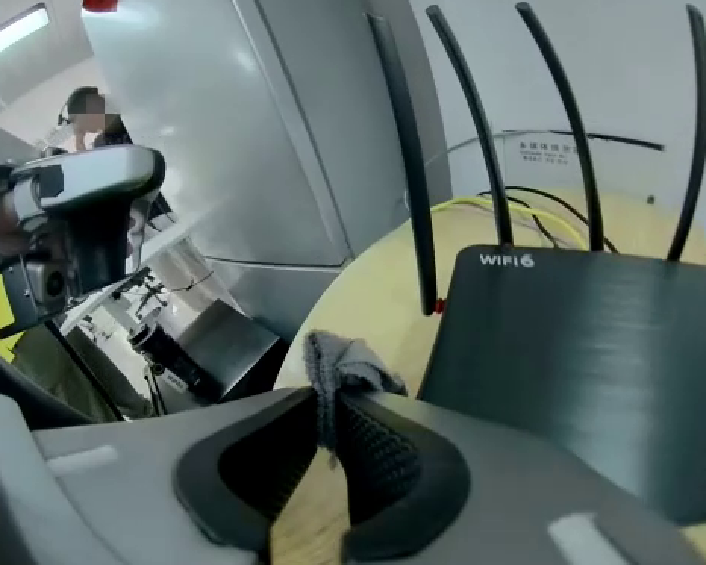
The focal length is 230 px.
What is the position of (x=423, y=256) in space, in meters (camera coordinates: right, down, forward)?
(0.047, -0.017, 0.149)

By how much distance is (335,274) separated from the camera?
14.07 inches

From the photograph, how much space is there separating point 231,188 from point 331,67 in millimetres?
261

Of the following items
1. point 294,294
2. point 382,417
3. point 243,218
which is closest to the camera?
point 382,417

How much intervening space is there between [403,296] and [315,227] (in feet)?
0.546

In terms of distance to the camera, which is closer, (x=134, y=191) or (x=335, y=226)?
(x=134, y=191)

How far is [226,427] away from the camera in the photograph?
0.059 meters

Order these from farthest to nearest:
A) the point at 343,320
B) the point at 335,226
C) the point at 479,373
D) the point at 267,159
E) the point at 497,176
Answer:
the point at 335,226 > the point at 267,159 > the point at 343,320 > the point at 497,176 > the point at 479,373

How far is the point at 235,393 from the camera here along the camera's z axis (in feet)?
1.520

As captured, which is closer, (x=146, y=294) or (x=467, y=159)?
(x=467, y=159)

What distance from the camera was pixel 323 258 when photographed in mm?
350

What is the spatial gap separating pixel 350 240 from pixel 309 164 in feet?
0.474

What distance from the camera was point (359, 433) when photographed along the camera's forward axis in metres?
0.085

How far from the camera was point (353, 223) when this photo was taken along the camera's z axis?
0.382 meters

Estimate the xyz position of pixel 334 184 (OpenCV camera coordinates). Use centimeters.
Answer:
(-2.7, -14.7, 32.4)

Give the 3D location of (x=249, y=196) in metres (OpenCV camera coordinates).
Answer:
(-0.163, -0.138, 0.327)

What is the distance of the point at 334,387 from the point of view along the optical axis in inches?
4.07

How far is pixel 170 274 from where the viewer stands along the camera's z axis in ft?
3.416

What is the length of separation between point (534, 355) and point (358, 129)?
42.5 cm

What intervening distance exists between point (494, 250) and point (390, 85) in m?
0.138

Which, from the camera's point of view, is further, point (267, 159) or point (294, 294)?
point (294, 294)

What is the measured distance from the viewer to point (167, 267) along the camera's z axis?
3.369ft

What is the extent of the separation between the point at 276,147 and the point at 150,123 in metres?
0.338
